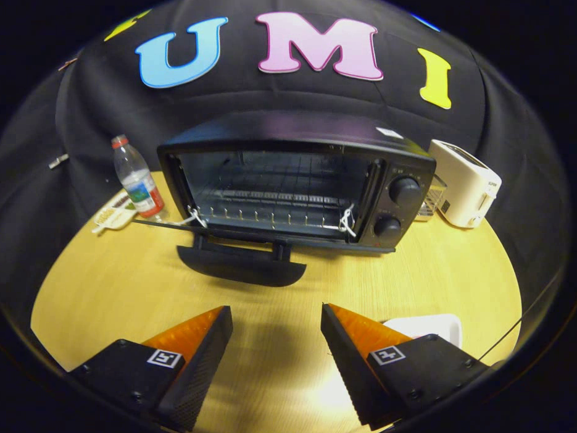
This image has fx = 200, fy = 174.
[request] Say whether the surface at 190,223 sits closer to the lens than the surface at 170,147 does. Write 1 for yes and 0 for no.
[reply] 0
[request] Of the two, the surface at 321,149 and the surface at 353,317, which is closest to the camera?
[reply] surface at 353,317
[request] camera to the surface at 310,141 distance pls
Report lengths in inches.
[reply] 6.7
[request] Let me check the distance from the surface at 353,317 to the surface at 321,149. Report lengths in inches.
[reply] 6.4
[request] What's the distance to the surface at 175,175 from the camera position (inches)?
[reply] 8.5
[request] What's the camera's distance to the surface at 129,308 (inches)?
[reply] 7.6
